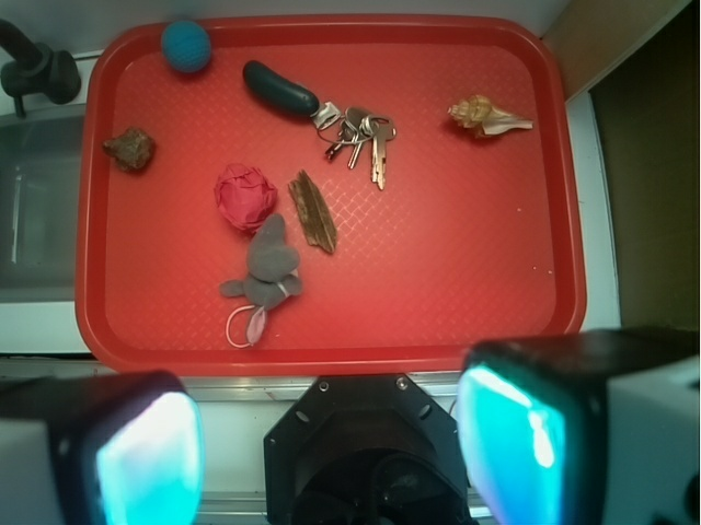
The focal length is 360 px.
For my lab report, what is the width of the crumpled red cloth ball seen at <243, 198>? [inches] 1.9
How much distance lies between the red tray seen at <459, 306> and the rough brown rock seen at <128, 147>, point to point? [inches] 11.9
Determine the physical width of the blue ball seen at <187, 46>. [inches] 1.6
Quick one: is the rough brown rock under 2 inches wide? Yes
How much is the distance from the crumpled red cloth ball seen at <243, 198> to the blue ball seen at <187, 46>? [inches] 5.4
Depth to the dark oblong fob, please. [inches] 11.5
